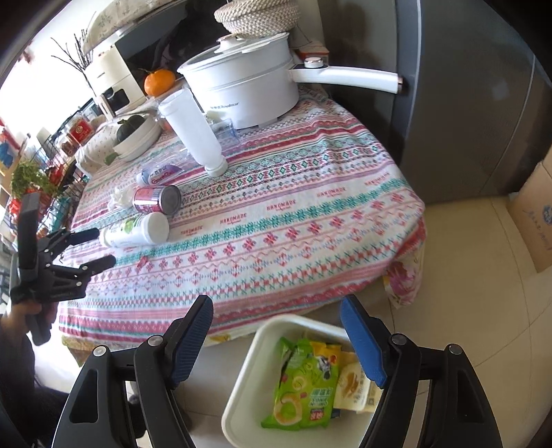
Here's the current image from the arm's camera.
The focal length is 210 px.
How far off is the white bin at (241, 389) from whoever took this picture?
Answer: ~22.6cm.
Has the green snack wrapper at (304, 383) got more than 10cm of space between it and the camera?
Answer: Yep.
Give me the difference in range between the surface at (271, 89) and the surface at (143, 315), the first being farther.
Answer: ~5.8cm.
How far off is the yellow packet at (355, 385) from the surface at (293, 73)?
Answer: ~55.2cm.
Please tell me whether the surface at (376, 297) or the yellow packet at (355, 385) is farther from the camera.
Answer: The surface at (376, 297).
Check whether the distance from the camera to the surface at (386, 123) exceeds 60cm.
Answer: Nope.
does the camera sit more than 20cm from the surface at (185, 202)
Answer: Yep.
